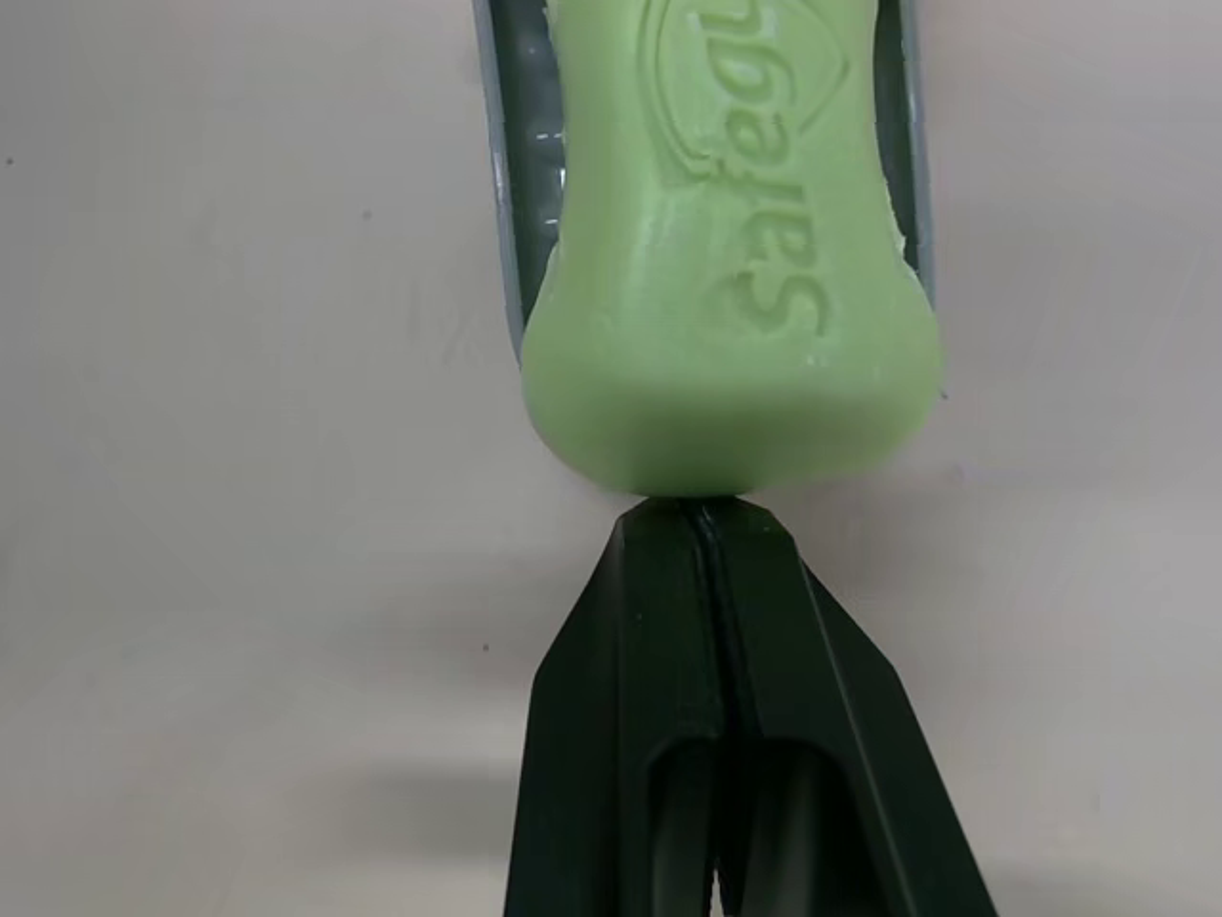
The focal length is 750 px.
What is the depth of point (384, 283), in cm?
11.9
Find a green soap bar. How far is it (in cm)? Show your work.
Position in the image: (732, 333)
Endpoints: (556, 248), (900, 248)
Size in pixels = 900 - 556 = 344 px
True size ≈ 3.7 cm
Distance = focal length × true size / size in pixels = 750 × 3.7 / 344 = 8.1 cm
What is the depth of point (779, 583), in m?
0.070
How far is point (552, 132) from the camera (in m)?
0.098
